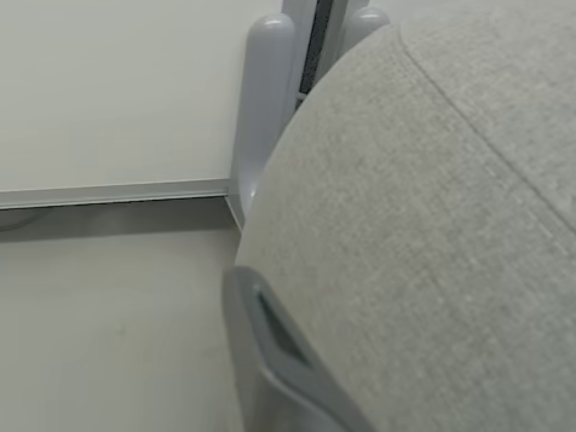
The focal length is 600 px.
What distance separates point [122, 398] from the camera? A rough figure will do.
Roughly 46 cm.
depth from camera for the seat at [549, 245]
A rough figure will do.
Roughly 16 cm.
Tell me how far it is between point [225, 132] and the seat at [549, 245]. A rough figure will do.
Roughly 43 cm.
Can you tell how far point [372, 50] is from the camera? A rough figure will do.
Roughly 26 cm.
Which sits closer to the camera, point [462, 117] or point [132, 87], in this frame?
Point [462, 117].
